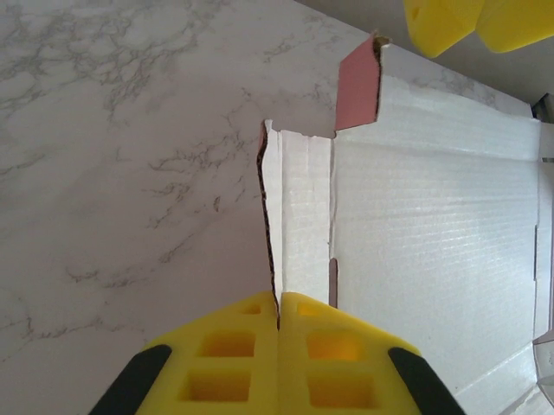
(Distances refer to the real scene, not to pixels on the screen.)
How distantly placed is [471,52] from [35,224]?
2.029ft

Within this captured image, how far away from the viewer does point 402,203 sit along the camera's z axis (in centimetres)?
14.2

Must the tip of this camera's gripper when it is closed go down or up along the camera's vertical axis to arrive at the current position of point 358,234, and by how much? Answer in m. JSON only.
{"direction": "up", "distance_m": 0.019}

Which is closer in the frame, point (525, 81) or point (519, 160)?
point (519, 160)

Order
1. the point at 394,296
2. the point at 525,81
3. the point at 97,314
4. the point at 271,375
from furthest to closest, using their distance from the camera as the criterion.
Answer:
the point at 525,81 > the point at 97,314 > the point at 394,296 > the point at 271,375

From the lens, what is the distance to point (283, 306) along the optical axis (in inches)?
3.20

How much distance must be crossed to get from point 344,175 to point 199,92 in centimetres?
26.3

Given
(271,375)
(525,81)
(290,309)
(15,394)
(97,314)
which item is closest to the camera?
(271,375)

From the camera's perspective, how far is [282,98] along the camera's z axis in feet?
1.20

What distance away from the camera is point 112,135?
28.1 cm

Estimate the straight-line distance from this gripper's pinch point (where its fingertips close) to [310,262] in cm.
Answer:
2.2

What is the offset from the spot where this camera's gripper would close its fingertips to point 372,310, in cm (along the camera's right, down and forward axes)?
(3.8, 1.3, 4.1)

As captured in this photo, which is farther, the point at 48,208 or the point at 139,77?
the point at 139,77

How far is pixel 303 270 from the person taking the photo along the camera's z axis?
108 millimetres

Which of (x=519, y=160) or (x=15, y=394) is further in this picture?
(x=519, y=160)

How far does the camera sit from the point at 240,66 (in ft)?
1.27

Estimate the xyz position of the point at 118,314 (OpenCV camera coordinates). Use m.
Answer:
(-0.094, 0.064, 0.200)

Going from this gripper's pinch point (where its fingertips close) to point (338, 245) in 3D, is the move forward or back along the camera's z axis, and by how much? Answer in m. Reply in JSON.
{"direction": "forward", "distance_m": 0.026}

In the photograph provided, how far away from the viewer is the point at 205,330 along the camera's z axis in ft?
0.23

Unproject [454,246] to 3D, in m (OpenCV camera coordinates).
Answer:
(0.090, 0.020, 0.169)

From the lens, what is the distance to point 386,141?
0.442ft

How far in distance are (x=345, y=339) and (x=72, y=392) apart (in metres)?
0.17

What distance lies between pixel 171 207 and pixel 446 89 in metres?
0.42

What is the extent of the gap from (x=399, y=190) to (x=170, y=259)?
0.16m

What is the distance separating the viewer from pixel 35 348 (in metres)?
0.18

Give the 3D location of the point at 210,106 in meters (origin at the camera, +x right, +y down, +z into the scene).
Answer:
(-0.064, -0.097, 0.332)
